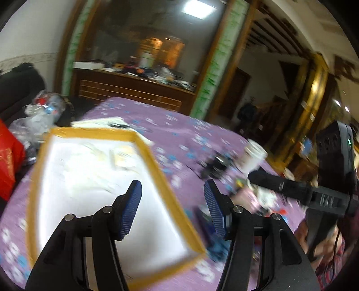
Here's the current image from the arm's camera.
How far apart, point to point, are the tissue pack at <123, 156> and the crumpled white cloth at <85, 161> in cm?
8.3
I need to know: is the white cup at <252, 156> nearer the camera than the crumpled white cloth at <85, 161> is? Answer yes or no.
No
Let me check the distance from point <130, 146> to the white cup at <252, 156>. Report lengths in cm.
38.7
